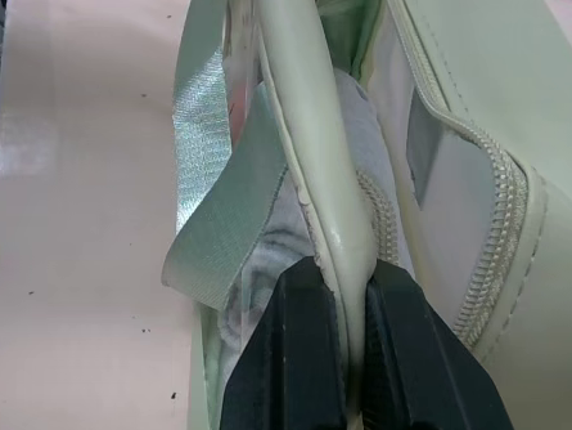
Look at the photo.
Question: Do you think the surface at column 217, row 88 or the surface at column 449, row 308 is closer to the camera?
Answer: the surface at column 449, row 308

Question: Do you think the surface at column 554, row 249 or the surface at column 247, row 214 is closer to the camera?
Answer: the surface at column 554, row 249

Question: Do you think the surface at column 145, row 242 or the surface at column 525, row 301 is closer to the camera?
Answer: the surface at column 525, row 301

